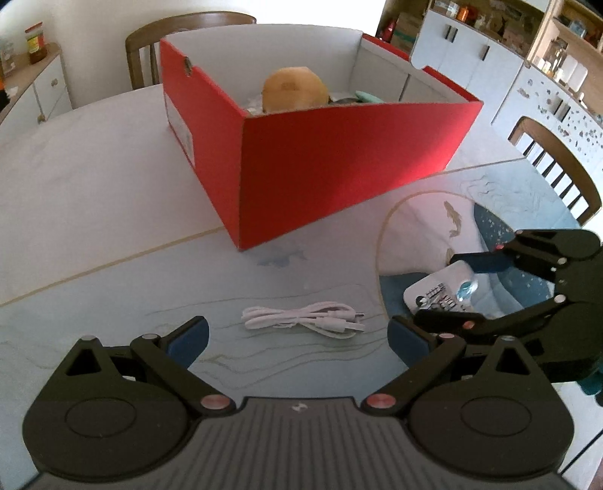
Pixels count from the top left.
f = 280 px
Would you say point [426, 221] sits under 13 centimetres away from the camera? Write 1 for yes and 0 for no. 0
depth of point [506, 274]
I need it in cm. 23.8 centimetres
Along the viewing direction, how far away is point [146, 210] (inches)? 8.3 inches
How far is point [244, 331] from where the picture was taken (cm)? 17.1 centimetres
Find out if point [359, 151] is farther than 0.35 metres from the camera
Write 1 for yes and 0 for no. 0
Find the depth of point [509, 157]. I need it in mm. 416 millimetres
